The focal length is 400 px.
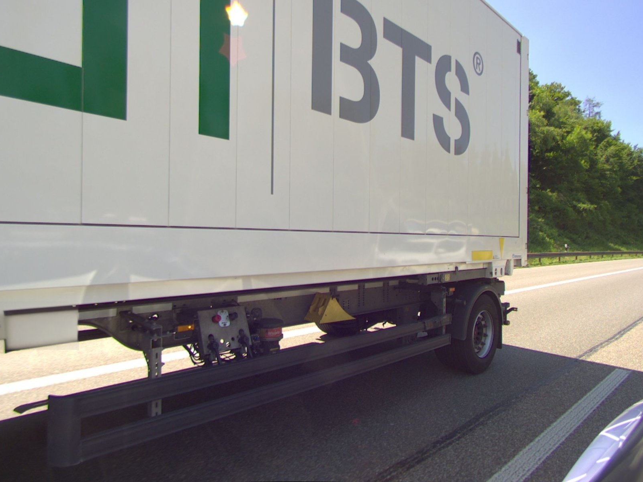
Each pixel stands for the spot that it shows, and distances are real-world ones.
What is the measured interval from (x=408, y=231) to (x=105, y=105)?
2.49 metres

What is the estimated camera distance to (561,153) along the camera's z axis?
5643cm

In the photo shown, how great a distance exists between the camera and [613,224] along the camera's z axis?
67.0 m

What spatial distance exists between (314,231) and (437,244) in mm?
1579

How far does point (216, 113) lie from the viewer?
2.18 meters

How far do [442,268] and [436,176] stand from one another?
86 cm

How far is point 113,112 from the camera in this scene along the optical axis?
1.78 metres

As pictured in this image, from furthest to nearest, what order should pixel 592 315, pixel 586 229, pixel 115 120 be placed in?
pixel 586 229 > pixel 592 315 > pixel 115 120

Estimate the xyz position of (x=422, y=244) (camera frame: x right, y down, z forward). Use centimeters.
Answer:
(90, 3, 366)

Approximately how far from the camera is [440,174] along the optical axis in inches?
152

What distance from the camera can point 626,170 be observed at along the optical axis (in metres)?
80.1

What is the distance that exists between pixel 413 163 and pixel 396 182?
0.32 m

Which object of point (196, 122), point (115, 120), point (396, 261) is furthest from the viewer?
point (396, 261)

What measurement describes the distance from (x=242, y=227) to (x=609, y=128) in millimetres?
98747

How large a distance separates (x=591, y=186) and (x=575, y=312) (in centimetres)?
7013

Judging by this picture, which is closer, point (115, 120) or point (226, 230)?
point (115, 120)

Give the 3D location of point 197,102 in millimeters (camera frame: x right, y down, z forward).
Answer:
(-664, -716, 2091)

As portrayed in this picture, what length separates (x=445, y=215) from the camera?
394 centimetres

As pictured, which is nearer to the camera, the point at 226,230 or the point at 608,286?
the point at 226,230

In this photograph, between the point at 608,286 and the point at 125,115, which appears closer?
the point at 125,115

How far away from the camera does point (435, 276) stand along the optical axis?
4.03 m

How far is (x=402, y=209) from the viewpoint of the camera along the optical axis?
345 centimetres

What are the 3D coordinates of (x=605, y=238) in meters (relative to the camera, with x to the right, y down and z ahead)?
(38.42, -0.37, 57.11)
